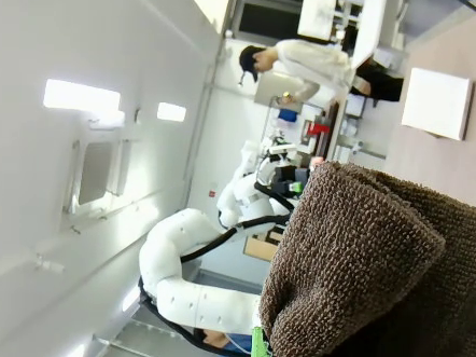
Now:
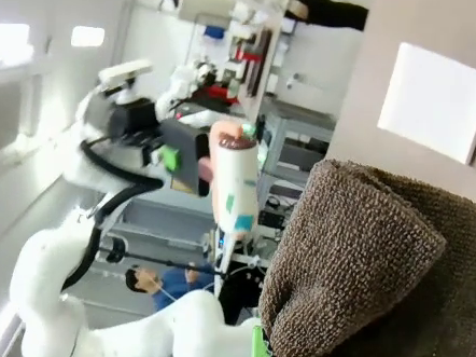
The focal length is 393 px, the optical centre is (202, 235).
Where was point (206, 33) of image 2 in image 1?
[280, 117]
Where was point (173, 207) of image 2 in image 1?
[242, 281]
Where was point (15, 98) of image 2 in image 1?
[106, 158]
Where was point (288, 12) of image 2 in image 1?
[353, 88]
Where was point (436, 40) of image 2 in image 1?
[443, 73]
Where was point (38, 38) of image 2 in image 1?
[128, 106]
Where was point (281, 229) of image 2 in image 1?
hidden
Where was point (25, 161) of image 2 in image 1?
[109, 217]
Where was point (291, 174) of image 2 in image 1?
hidden
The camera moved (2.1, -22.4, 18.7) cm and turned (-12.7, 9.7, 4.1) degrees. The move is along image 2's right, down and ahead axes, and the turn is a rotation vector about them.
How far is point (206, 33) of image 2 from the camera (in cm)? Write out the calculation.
Match in image 1: (280, 117)
Lens distortion: too large to triangulate
Estimated depth ≈ 528.5 cm
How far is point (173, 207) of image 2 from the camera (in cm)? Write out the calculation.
Match in image 1: (242, 281)
Lens distortion: small
Corrected for the turn = (242, 281) rotated by (12.7, -9.7, -4.1) degrees = (175, 193)
Disparity in y = 193 - 207 = -14 px
Pixels from centre = 193 - 235 = -42 px
Depth = (focal length · move down - pixels from centre · move ahead) / disparity = (393 · (-22.4) - (-42) · 18.7) / (-14) = (-8803.2 - (-785.4)) / (-14) = -8017.8 / (-14) = 572.7 cm
